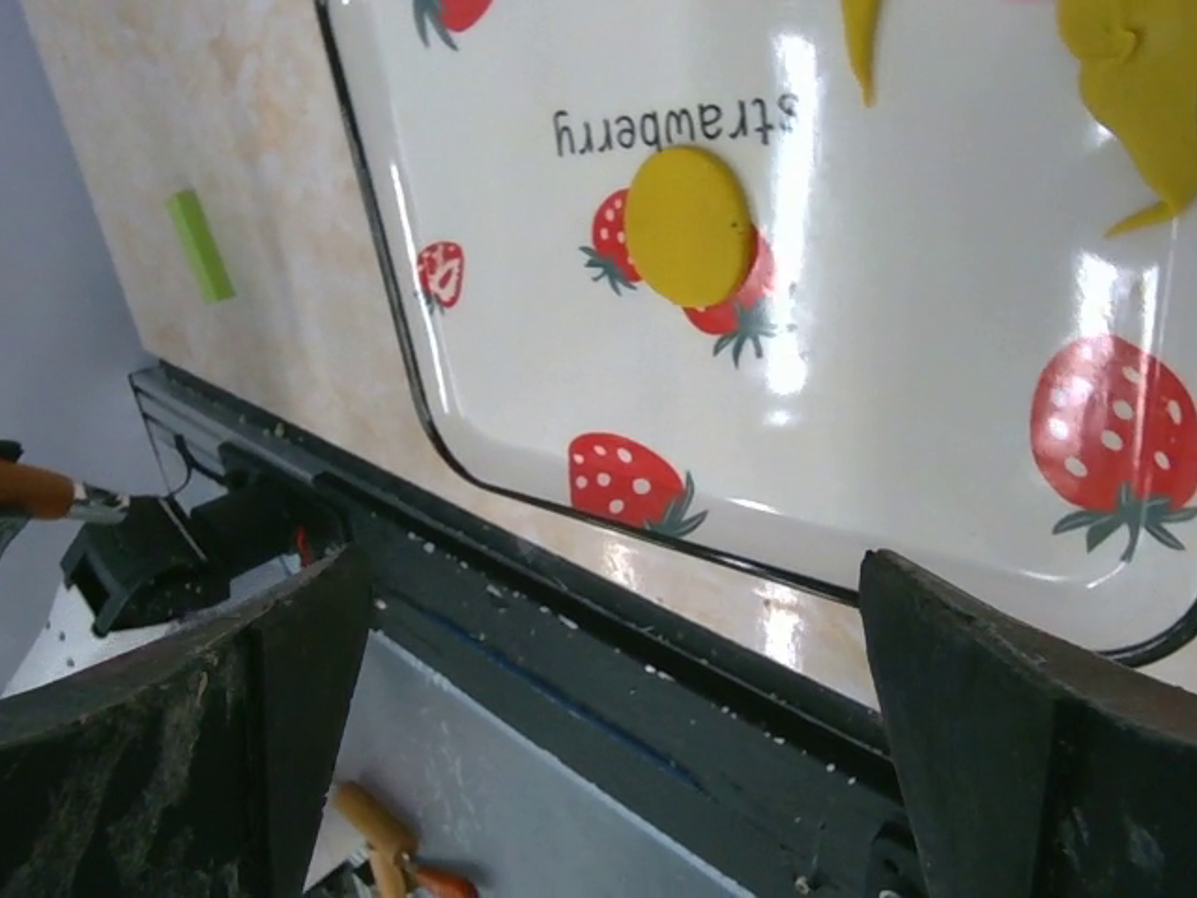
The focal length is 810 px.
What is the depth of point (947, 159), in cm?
21.8
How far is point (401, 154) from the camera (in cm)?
37.5
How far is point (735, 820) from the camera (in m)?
0.404
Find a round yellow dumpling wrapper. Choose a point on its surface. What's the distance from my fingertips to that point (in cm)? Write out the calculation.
Where the fingertips would meet: pixel (614, 566), depth ≈ 14.9 cm
Round yellow dumpling wrapper: pixel (687, 216), depth ≈ 27.8 cm
Forward = object depth - fingertip depth = 27.8 - 14.9 = 12.9 cm
Right of the fingertips ≈ 2.1 cm
Down from the fingertips ≈ -10.2 cm
Total distance = √(forward² + right² + down²) = √(12.9² + 2.1² + (-10.2)²) = 16.6 cm
